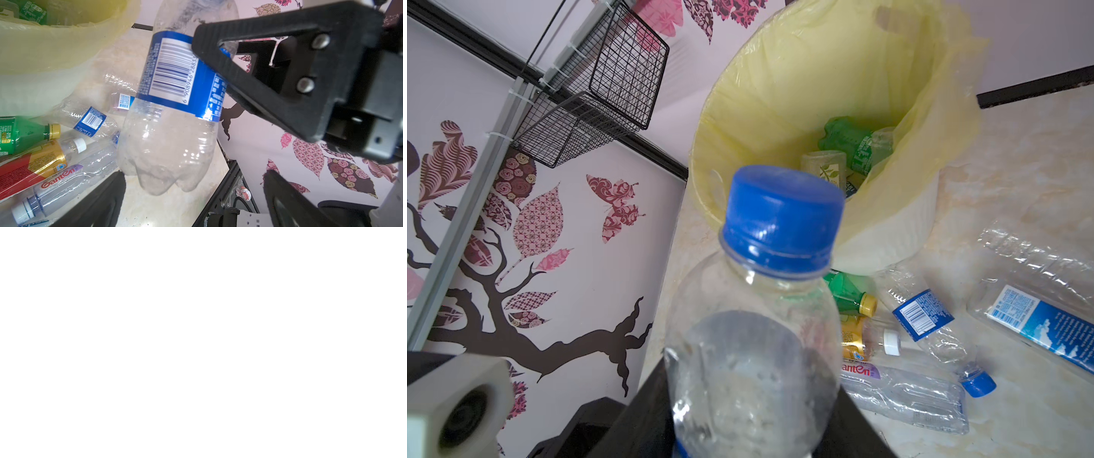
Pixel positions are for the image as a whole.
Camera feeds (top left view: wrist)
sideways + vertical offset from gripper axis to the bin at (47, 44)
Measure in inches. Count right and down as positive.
-5.1, -2.6
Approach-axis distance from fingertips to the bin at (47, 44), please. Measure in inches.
3.1
